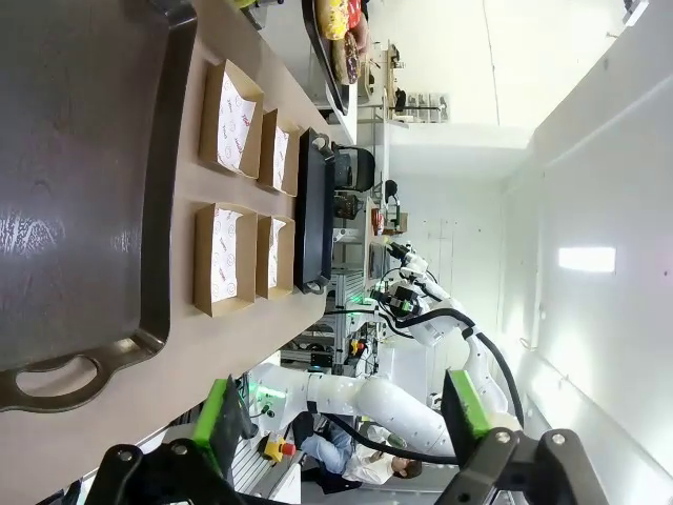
How big is the depth gap between pixel x=649, y=261 and pixel x=73, y=391?
Options: 2.3 meters | 1.1 meters | 1.6 meters
1.6 meters
What's the distance from my viewpoint to pixel x=402, y=178?
Options: 50.0 meters | 4.9 meters | 10.6 meters | 23.0 meters
4.9 meters
If you measured straight from the brown tray at x=73, y=158 to pixel x=539, y=120 with a ruler, what would you get?
Options: 12.1 meters | 4.8 meters | 7.6 meters
4.8 meters
